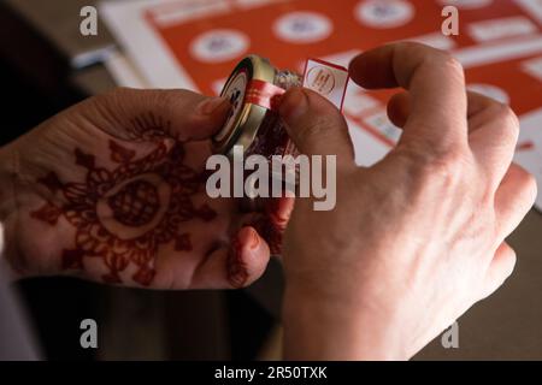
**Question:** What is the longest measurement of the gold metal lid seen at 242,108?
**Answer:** 4.5 centimetres

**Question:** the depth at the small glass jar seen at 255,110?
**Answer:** 47.9 centimetres

